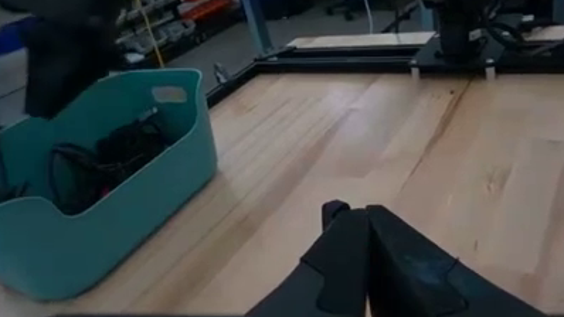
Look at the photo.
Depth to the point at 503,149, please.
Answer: Approximately 45.8 cm.
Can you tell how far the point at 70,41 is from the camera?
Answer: Maybe 41.8 cm.
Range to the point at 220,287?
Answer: It's 40.3 cm away.
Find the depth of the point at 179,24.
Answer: Approximately 427.2 cm.
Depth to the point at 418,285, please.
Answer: It's about 6.6 cm away.
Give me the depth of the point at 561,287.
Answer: The camera is 30.3 cm from the point at 561,287.
